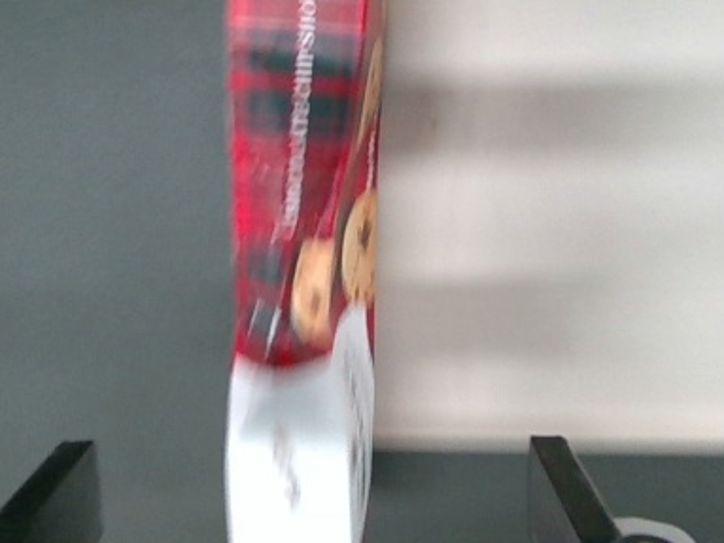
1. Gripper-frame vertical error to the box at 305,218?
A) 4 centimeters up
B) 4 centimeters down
A
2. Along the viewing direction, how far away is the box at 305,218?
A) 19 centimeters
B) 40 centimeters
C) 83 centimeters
A
